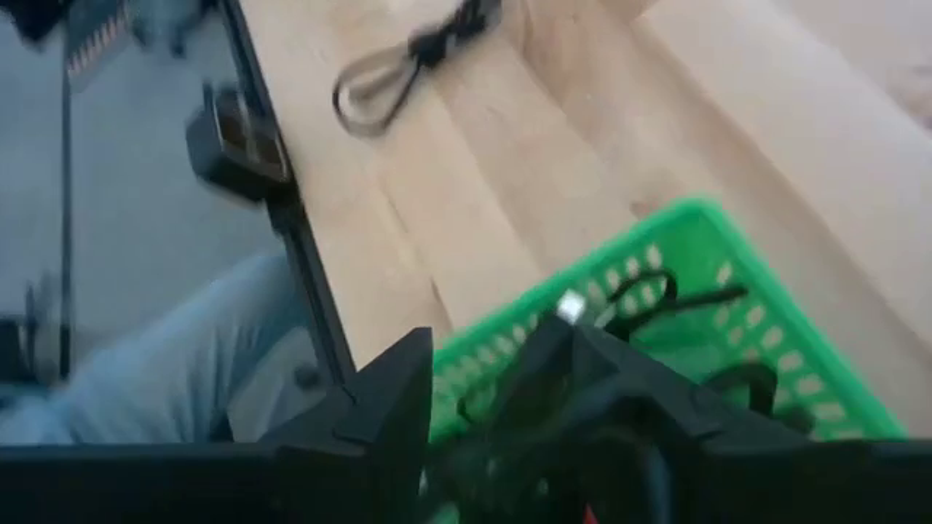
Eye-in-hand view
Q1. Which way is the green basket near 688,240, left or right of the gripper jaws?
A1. Going by the photo, right.

